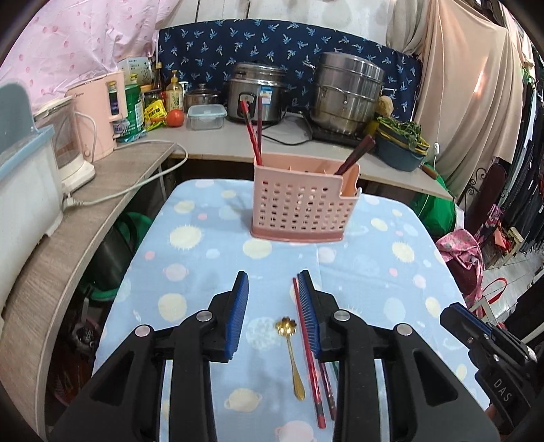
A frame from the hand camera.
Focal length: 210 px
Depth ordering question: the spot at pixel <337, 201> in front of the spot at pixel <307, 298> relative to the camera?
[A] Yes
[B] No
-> B
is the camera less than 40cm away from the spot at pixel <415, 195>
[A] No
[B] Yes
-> A
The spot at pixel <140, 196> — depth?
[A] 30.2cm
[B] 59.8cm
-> B
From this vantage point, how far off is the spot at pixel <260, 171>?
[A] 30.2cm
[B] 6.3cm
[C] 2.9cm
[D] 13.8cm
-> A
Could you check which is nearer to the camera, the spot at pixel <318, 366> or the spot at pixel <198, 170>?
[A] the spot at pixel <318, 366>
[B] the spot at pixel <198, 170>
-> A
